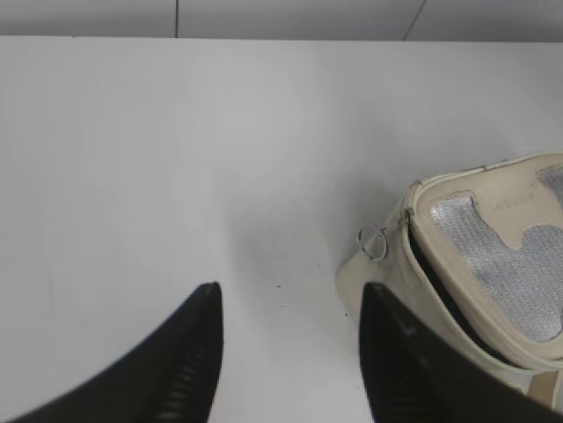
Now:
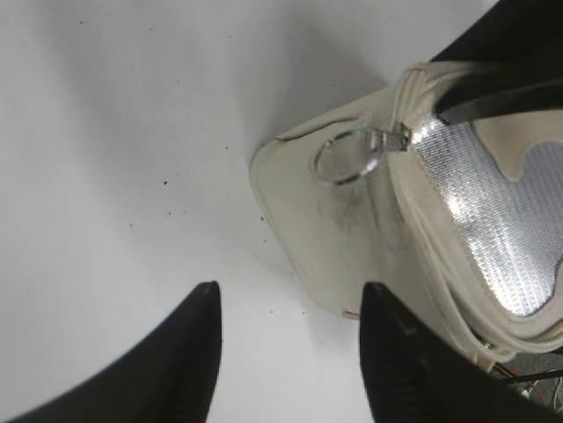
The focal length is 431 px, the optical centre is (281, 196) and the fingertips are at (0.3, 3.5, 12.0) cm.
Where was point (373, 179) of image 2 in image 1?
[396, 249]
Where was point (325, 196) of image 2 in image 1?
[375, 273]
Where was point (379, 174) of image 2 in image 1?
[398, 245]
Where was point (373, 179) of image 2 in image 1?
[396, 249]
